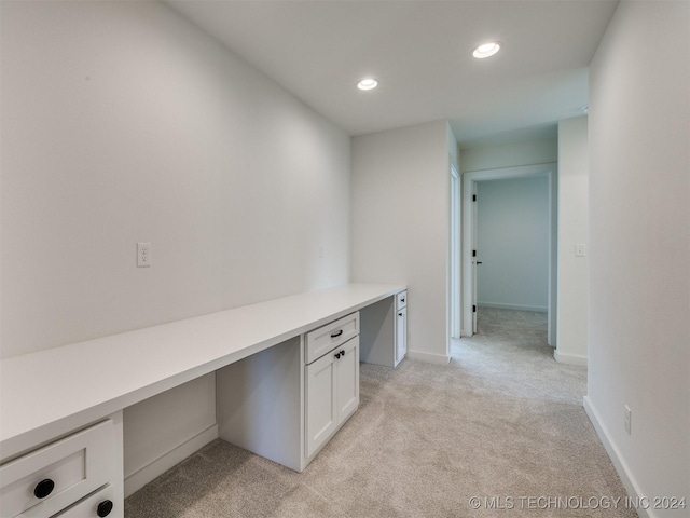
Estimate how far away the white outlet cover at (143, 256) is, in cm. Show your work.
Endpoints: (143, 242), (143, 267)
Real span ≈ 12.0 cm
Apparent span = 267 - 242 = 25 px
Focal length ≈ 310 px
Distance from the camera = focal length × real span / apparent span = 310 × 12.0 / 25 = 148.8 cm
